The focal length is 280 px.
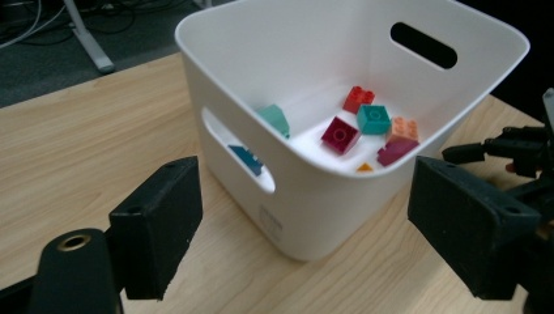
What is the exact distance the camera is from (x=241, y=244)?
25.7 centimetres

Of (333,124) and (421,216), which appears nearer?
(421,216)

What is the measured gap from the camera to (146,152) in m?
0.308

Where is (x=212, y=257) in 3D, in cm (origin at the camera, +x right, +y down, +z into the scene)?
(-5.7, 8.7, 24.7)

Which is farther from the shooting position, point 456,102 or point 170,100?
point 170,100

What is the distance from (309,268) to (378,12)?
0.966 ft

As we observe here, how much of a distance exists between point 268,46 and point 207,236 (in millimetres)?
192

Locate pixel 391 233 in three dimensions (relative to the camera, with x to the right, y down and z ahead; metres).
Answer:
(0.112, 0.075, 0.278)

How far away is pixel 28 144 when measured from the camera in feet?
0.981

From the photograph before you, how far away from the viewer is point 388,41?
1.112ft

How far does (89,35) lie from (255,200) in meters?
1.746

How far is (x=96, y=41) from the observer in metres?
1.522

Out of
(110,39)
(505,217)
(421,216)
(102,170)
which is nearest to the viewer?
(505,217)

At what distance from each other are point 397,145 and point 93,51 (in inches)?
63.04

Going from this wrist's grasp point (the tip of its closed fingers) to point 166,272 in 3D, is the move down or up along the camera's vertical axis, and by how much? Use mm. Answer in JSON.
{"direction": "down", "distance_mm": 23}

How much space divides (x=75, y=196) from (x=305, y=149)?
0.237 meters

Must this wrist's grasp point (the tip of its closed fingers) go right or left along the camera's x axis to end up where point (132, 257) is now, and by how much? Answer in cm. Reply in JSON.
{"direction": "left", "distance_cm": 4.4}

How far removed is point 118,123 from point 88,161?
0.058 meters

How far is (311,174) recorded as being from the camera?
0.457ft

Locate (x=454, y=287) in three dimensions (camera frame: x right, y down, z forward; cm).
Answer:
(15.8, 11.6, 25.1)

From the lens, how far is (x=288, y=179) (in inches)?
6.22

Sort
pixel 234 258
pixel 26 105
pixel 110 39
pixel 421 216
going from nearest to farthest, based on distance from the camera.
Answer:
1. pixel 421 216
2. pixel 234 258
3. pixel 26 105
4. pixel 110 39

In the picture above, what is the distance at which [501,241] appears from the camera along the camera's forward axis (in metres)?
0.064

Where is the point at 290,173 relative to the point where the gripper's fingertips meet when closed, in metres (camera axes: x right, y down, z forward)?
(-0.002, 0.001, 0.037)

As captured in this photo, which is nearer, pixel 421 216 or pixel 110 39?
pixel 421 216

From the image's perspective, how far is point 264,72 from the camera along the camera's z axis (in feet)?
0.989

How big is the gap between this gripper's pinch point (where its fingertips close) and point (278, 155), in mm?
38
